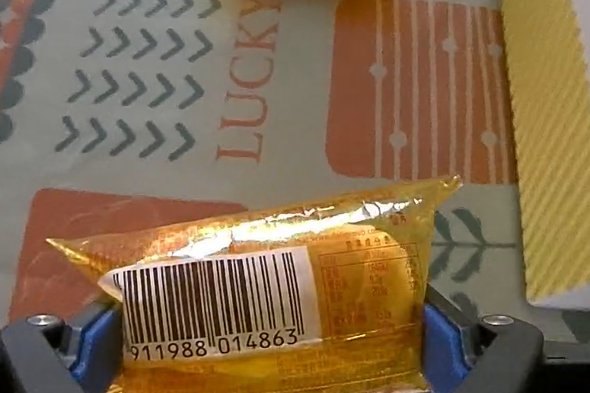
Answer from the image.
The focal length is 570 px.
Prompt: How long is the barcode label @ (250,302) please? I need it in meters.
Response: 0.042 meters

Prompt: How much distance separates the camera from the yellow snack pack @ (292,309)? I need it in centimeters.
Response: 12.0 centimeters

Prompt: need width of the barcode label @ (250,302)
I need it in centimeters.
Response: 2.1 centimeters

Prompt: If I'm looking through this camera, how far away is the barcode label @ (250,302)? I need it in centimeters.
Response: 11.9 centimeters

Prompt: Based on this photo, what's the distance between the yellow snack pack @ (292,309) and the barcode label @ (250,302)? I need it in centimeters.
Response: 0.9 centimeters

